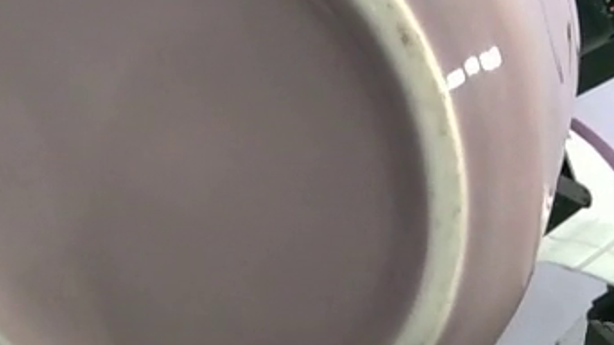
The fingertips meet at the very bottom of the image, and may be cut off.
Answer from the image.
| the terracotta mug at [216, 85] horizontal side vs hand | Left. |
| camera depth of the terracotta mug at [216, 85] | 6.8 centimetres. |
